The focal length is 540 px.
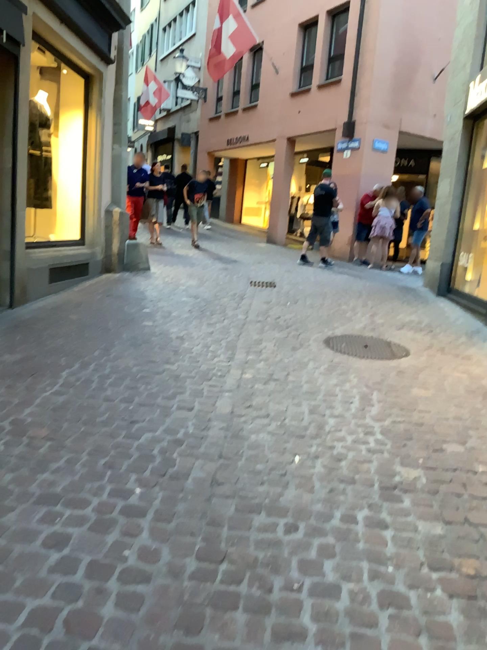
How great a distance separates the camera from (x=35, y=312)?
4.77m

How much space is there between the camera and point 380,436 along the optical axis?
2902 millimetres

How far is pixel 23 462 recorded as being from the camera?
91.6 inches

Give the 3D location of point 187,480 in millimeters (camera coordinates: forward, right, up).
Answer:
(2342, -239, -705)

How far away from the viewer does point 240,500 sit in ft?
7.27

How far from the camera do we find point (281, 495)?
227cm

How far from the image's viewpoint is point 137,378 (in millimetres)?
3475

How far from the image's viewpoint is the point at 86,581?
168 cm

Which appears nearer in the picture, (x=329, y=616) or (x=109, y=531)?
(x=329, y=616)

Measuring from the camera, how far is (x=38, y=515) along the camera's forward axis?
1.98 metres

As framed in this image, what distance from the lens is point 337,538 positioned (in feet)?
6.59

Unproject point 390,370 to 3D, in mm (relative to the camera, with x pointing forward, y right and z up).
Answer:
(4090, 1126, -401)

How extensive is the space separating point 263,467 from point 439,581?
902 millimetres

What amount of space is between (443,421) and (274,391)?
3.42ft

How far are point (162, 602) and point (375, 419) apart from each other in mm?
1839

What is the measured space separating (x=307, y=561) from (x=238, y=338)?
2834 mm

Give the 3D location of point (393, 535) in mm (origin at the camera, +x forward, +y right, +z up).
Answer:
(2047, 573, -828)

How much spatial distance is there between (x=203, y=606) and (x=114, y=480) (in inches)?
31.0

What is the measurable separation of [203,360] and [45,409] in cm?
132
